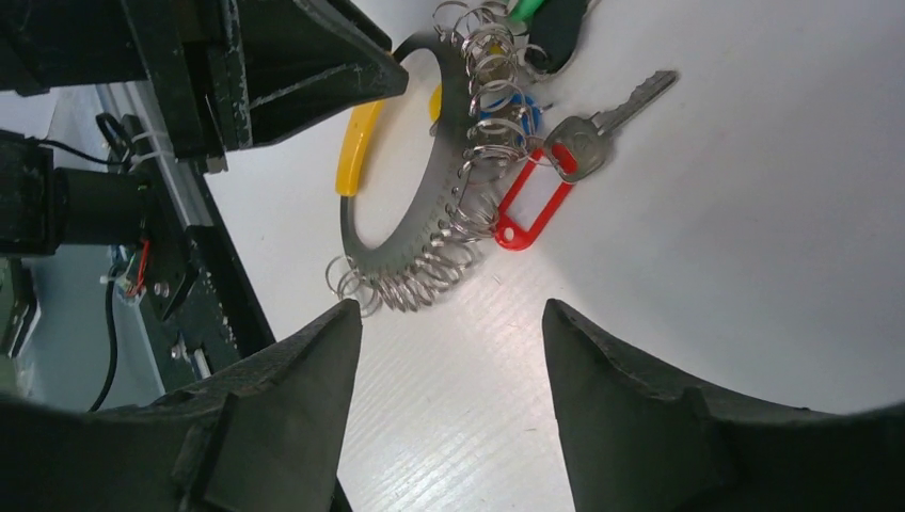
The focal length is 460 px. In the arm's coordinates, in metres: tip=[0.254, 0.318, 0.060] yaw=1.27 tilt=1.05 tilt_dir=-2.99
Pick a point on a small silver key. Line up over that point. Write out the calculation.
Small silver key: at (586, 136)
Spot straight below the gripper: (531, 297)
Offset right in the picture ≈ 0.025 m
Offset up in the picture ≈ 0.063 m
Picture right, in the arm's axes = (cos(yaw), sin(yaw)) = (cos(1.27), sin(1.27)) = (0.296, 0.955)
Picture up, in the arm's axes = (-sin(yaw), cos(yaw)) = (-0.955, 0.296)
Move = offset right × picture right + offset up × picture up = 0.025 × (0.296, 0.955) + 0.063 × (-0.955, 0.296) = (-0.053, 0.043) m
New position = tip + move = (0.254, 0.318) + (-0.053, 0.043) = (0.201, 0.361) m
Length of the move = √((-0.053)² + 0.043²) = 0.068 m
Lined up to begin with (within 0.02 m)? 0.068 ≥ 0.02, so no
